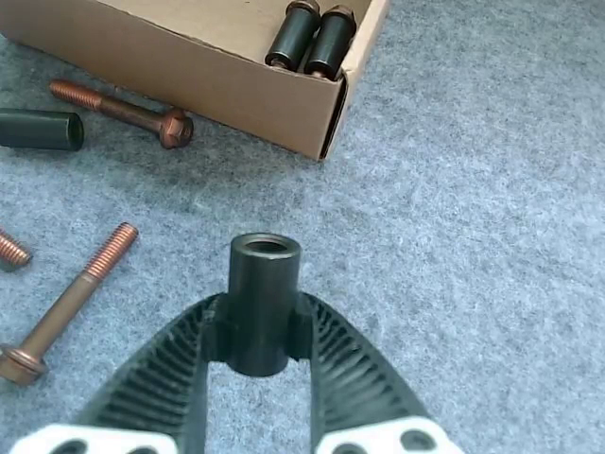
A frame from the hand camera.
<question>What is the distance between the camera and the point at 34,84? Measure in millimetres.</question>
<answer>231 millimetres</answer>
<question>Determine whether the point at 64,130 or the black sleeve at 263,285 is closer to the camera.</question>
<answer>the black sleeve at 263,285</answer>
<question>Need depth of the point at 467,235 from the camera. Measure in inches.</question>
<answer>8.6 inches</answer>
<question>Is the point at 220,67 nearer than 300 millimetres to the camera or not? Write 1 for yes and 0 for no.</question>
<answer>1</answer>
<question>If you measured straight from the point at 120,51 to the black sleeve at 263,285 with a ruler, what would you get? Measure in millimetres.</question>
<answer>145 millimetres</answer>
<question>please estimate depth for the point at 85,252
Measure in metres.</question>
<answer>0.201 metres</answer>
